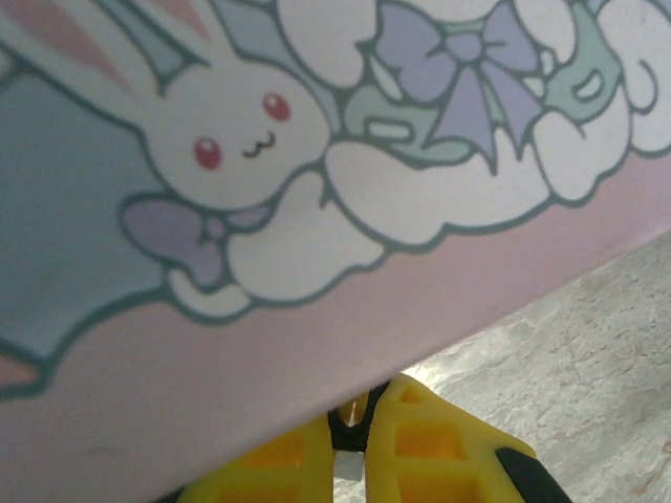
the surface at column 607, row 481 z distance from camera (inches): 6.7
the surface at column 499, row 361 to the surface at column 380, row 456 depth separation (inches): 3.2
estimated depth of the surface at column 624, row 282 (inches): 6.8
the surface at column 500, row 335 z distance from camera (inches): 5.6
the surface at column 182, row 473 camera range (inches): 2.0
